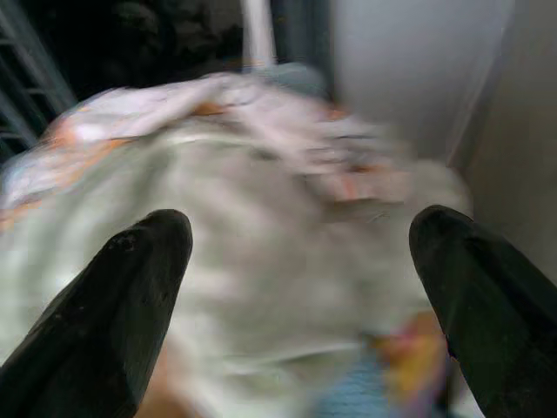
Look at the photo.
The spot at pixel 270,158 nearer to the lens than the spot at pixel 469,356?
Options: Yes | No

No

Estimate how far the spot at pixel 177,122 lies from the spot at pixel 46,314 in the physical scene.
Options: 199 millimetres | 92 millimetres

199 millimetres

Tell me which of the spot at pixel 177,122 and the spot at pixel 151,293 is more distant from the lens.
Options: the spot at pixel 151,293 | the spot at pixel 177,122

the spot at pixel 177,122

